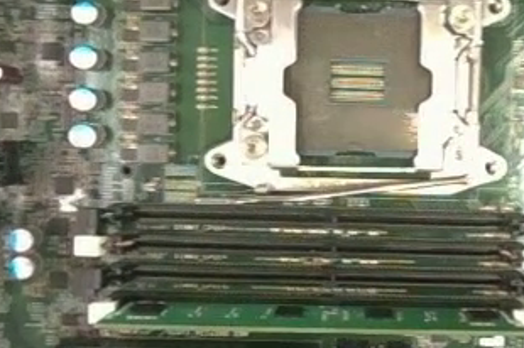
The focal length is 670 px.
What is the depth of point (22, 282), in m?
0.232
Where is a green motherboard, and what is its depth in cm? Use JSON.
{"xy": [115, 237], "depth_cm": 22.0}
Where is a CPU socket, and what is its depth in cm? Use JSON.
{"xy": [355, 63], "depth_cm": 22.9}
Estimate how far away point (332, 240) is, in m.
0.232
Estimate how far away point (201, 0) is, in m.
0.230
